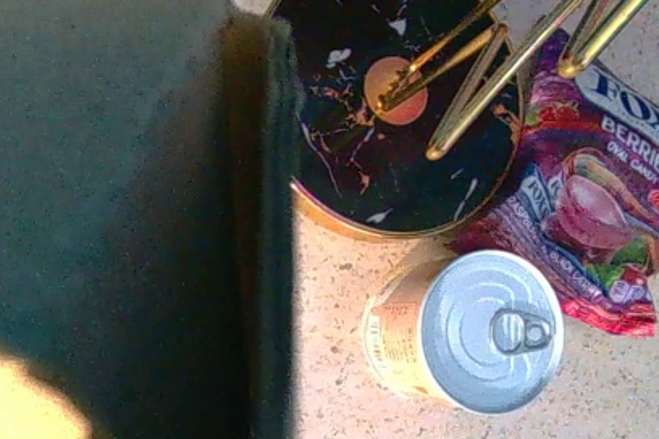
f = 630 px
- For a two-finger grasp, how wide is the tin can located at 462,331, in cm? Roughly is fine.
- roughly 7 cm
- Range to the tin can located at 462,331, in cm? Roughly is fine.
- roughly 28 cm
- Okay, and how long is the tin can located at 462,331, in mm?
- roughly 94 mm
